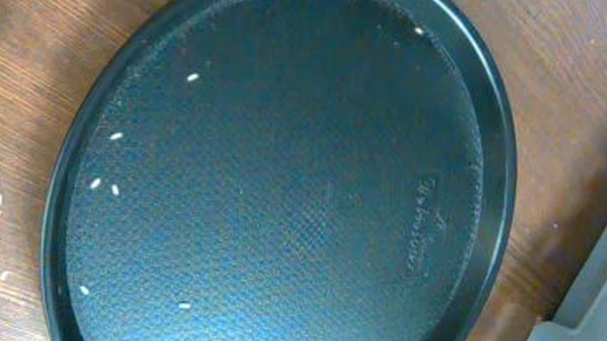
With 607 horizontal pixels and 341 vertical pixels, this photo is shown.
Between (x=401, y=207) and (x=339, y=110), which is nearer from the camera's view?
(x=339, y=110)

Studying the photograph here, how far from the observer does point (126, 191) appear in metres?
0.305

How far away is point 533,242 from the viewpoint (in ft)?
1.727

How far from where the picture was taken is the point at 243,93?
333mm

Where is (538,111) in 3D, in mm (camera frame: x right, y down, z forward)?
(195, -49, 491)

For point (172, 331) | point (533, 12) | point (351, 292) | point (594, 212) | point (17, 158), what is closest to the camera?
point (17, 158)

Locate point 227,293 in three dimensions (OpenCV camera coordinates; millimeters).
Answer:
(-52, 83, 356)

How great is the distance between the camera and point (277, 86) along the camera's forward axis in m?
0.345

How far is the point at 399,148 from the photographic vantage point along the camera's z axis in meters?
0.410

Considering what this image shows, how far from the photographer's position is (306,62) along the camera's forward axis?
35.3 centimetres

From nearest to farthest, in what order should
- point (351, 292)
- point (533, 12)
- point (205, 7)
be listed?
point (205, 7), point (351, 292), point (533, 12)

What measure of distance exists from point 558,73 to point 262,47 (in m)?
0.287

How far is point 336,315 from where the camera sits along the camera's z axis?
0.413 m

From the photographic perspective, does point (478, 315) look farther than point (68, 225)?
Yes

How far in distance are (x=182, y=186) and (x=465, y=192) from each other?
0.242 metres

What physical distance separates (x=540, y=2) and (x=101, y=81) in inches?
14.10

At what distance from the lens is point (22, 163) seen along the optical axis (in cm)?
27.2

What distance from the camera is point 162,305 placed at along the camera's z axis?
1.090 ft

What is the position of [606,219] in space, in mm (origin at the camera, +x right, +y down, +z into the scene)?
(296, 49, 580)

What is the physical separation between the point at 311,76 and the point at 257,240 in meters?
0.114

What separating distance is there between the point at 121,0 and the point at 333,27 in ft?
0.454

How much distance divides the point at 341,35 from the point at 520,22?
174mm

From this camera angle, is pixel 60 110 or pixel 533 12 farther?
pixel 533 12
